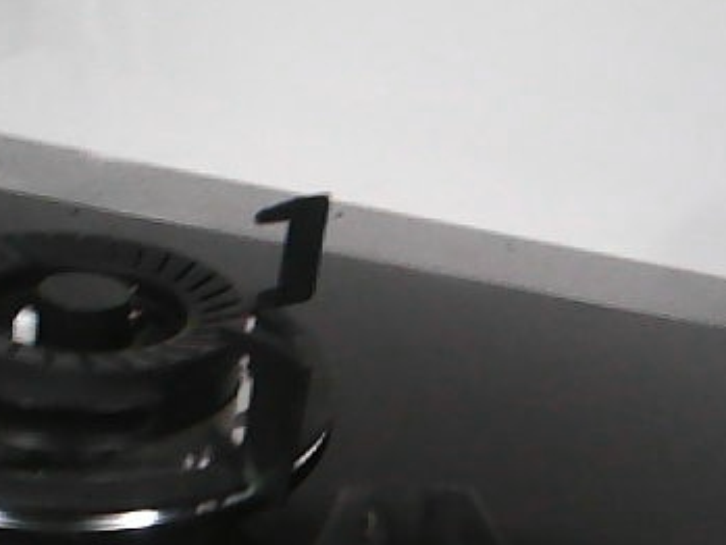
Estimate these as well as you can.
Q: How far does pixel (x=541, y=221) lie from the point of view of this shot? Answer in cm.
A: 62.3 centimetres, roughly.
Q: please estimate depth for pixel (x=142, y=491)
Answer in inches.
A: Close to 12.0 inches.
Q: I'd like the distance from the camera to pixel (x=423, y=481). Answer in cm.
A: 35.4 centimetres from the camera.
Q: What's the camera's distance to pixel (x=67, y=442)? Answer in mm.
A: 318 millimetres, roughly.
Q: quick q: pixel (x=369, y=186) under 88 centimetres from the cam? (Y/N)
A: Y
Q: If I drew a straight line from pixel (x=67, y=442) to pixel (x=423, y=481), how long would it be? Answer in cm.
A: Somewhere around 11.8 centimetres.
